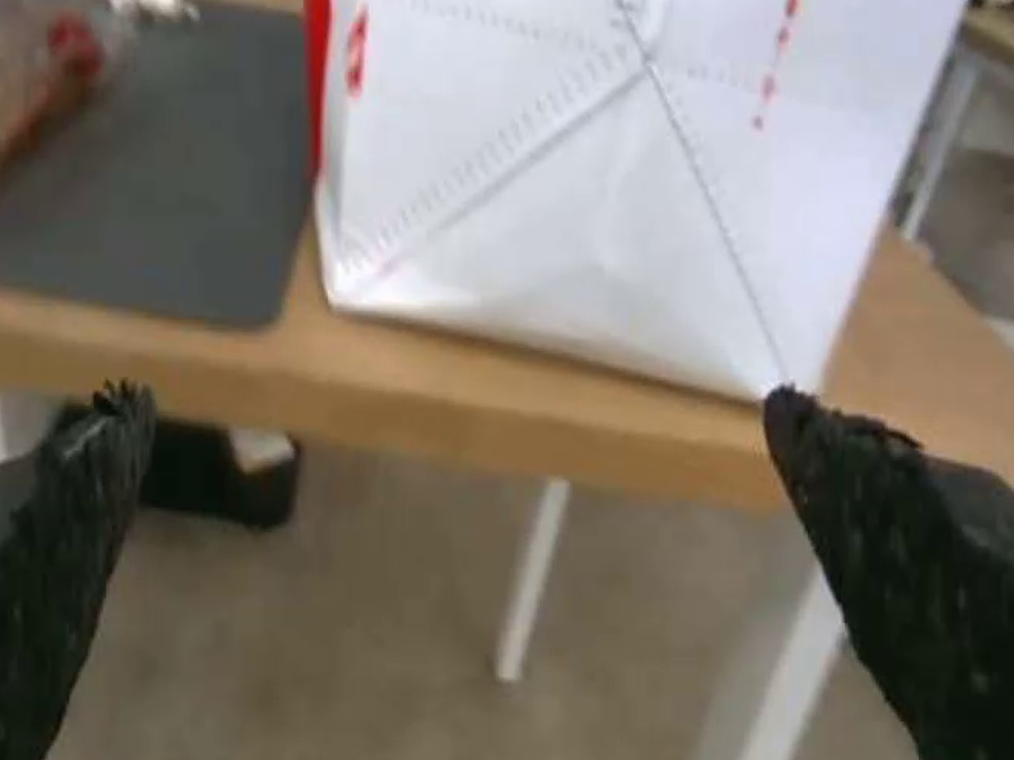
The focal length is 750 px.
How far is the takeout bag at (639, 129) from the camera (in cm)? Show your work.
True size ≈ 21.6 cm
Edge pixels: (317, 129), (914, 129)
Apparent size = 914 - 317 = 597 px
Depth = focal length · true size / apparent size = 750 · 21.6 / 597 = 27.1 cm
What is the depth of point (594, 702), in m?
1.246
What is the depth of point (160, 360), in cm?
27.7
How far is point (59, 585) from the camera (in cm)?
9.7
